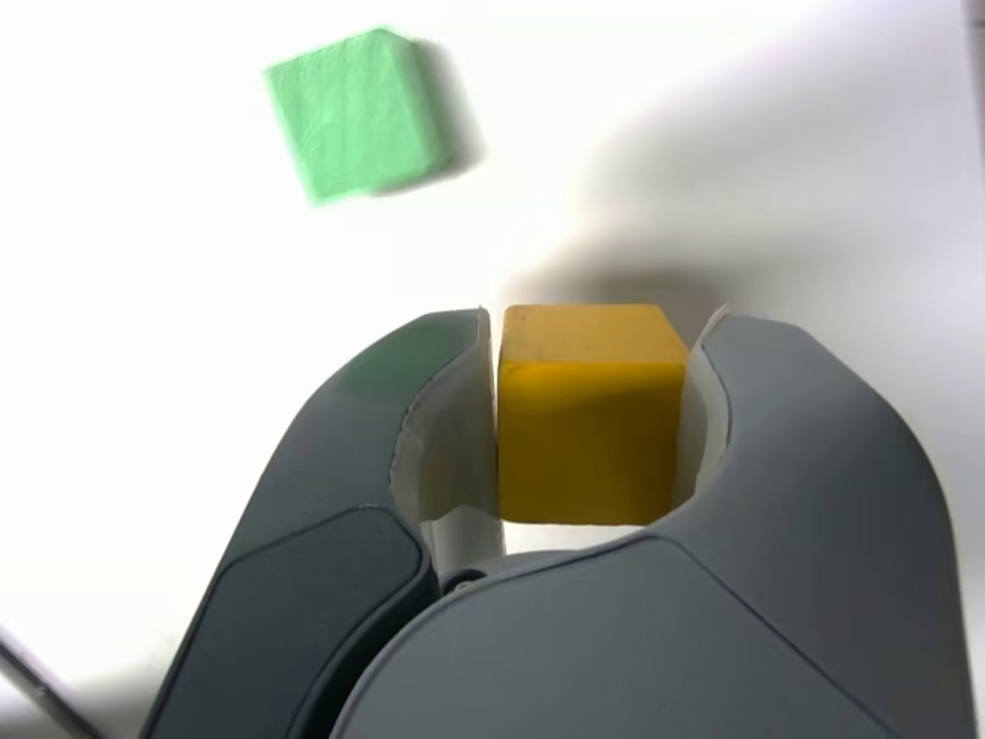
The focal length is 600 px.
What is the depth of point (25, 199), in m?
0.224
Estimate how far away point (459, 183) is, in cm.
20.8
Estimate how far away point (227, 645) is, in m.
0.061
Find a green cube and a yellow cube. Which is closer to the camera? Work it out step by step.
Green cube: pixel (354, 100), depth: about 16.3 cm
Yellow cube: pixel (590, 373), depth: about 10.9 cm
Compare the depths: 10.9 < 16.3
Answer: yellow cube
